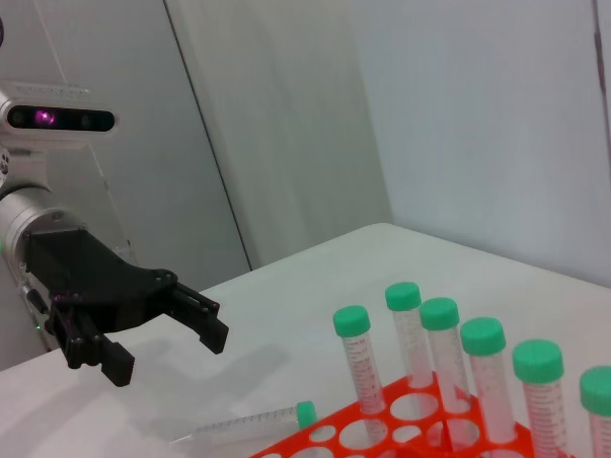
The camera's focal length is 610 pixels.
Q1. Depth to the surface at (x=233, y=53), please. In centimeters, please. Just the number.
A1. 125.4

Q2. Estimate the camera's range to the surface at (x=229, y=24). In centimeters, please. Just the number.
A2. 121.9

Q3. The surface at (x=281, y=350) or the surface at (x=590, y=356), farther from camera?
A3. surface at (x=281, y=350)

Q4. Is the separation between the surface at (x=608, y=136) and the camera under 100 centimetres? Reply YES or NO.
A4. YES.

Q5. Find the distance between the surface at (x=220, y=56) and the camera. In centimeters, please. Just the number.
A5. 132.4

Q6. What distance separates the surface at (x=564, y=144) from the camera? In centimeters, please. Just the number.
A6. 53.0

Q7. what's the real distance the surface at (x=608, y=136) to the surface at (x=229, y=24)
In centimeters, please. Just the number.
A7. 89.2

